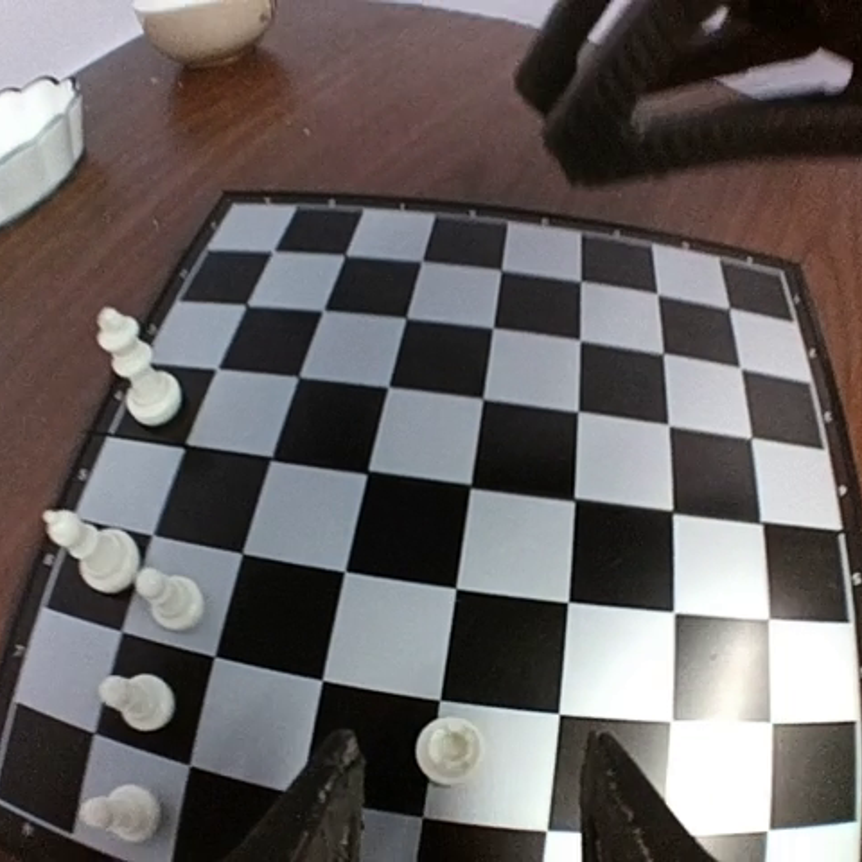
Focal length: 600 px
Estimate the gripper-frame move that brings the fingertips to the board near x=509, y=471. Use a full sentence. From the current fingertip position, the board is reached by moving 0.4 inches right, 0.2 inches up and 4.0 inches forward.
